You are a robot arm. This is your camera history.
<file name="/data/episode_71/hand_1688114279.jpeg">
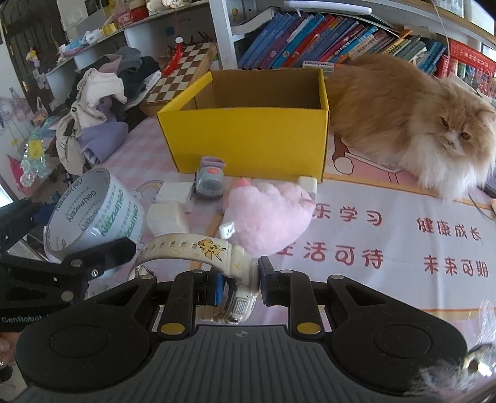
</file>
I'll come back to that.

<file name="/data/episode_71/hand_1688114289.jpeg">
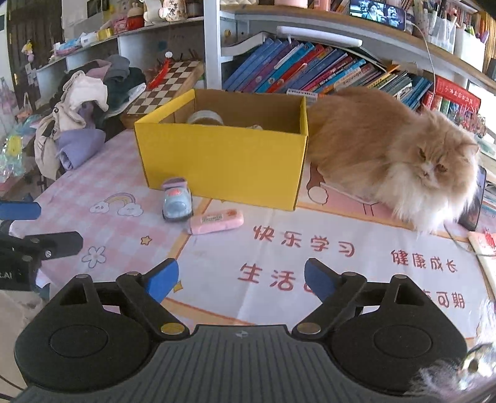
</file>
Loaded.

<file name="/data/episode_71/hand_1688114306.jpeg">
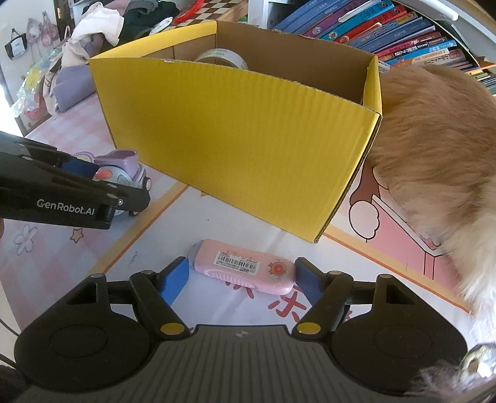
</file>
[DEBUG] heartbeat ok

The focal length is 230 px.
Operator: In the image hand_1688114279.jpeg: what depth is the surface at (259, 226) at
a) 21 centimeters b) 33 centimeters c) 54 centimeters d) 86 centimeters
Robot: a
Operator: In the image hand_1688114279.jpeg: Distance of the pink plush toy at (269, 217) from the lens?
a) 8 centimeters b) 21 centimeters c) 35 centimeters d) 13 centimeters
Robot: b
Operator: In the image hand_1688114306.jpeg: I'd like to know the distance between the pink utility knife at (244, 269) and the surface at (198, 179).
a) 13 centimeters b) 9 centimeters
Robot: b
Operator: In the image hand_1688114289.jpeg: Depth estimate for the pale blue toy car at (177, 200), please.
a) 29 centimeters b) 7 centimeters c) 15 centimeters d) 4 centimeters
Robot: a
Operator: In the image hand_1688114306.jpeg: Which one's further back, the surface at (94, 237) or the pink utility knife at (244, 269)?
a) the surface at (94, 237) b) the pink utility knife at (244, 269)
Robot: a
